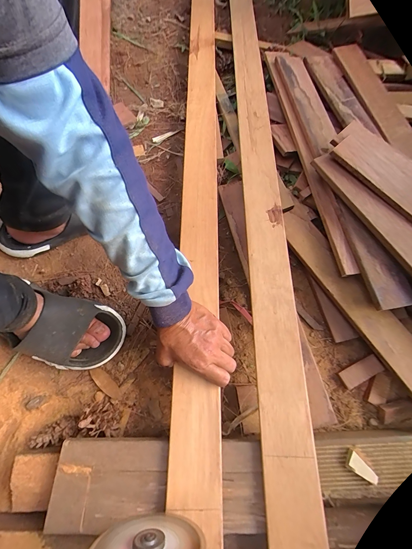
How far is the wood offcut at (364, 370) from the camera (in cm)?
39.0
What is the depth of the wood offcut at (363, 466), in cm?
32.2
